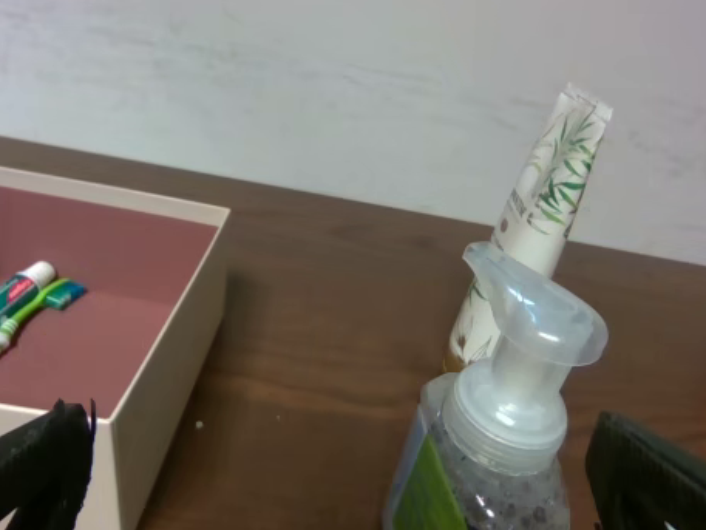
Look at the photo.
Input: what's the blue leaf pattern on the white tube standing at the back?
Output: the leaves on the white tube are actually green, not blue.
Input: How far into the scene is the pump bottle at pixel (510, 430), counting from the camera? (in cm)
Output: 16.0
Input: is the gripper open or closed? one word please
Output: open
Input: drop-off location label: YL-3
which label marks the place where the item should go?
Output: the item should go to YL-3.
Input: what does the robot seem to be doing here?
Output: it looks like it's putting toiletries away in a box.
